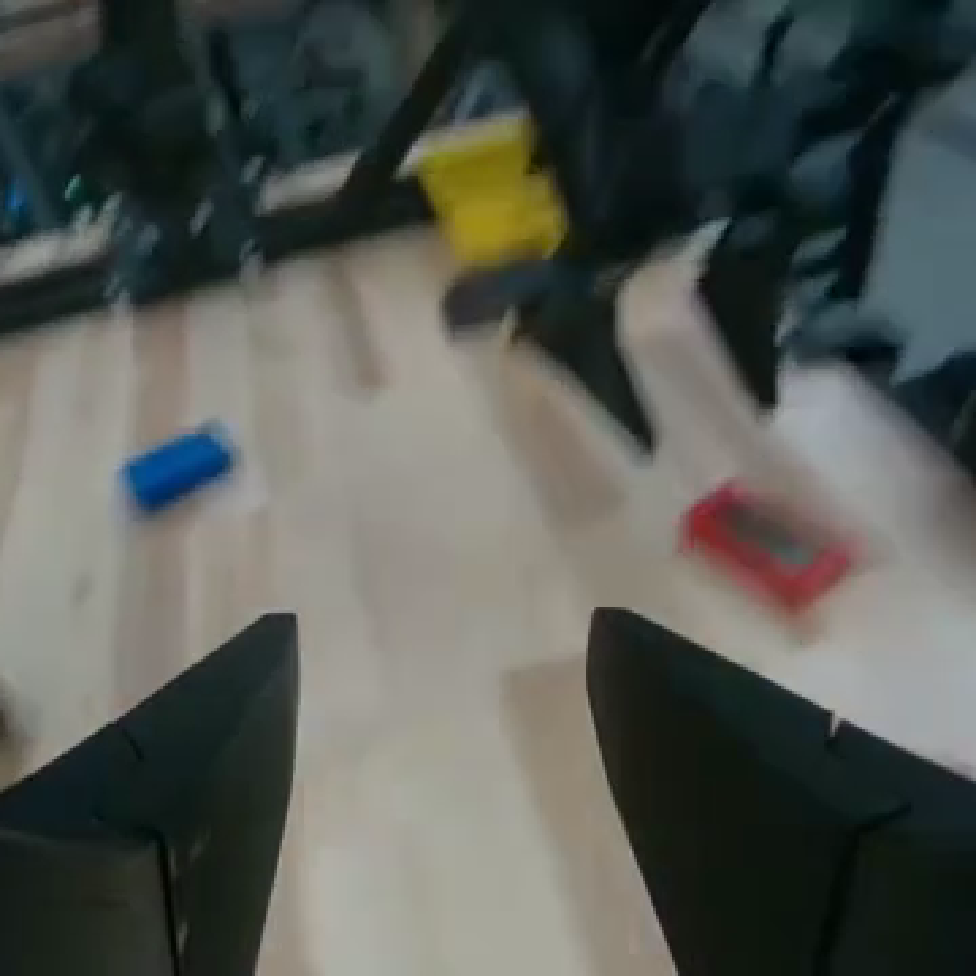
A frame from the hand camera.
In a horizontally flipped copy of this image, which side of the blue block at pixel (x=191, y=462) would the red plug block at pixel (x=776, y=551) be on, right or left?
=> left
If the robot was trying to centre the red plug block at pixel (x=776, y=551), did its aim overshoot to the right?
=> no
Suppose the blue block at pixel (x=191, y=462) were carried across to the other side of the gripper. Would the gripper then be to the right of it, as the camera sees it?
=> no
